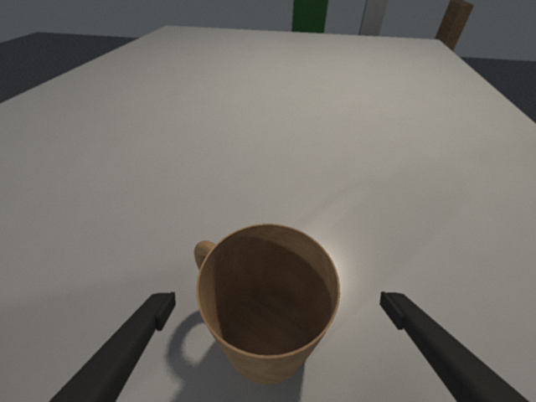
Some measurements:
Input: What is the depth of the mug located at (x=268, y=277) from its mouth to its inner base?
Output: 8.7 centimetres.
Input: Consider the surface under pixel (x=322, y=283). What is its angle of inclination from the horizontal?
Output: 87 degrees.
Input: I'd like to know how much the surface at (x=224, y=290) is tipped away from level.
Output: 86 degrees.
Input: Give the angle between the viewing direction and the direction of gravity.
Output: 45 degrees.
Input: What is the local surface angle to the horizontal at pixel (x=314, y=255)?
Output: 87 degrees.
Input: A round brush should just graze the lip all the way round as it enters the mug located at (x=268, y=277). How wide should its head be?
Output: 7.2 centimetres.
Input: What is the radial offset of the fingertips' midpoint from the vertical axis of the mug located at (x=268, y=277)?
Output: 2.3 centimetres.
